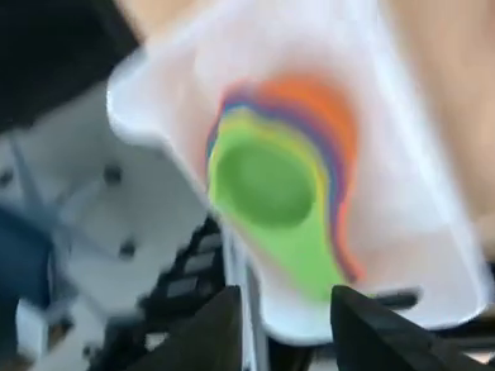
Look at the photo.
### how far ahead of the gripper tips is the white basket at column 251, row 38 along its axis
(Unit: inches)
6.6 in

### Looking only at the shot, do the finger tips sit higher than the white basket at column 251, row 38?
No

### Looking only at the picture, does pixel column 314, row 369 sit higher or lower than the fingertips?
Lower

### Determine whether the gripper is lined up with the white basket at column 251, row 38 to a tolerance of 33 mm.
No

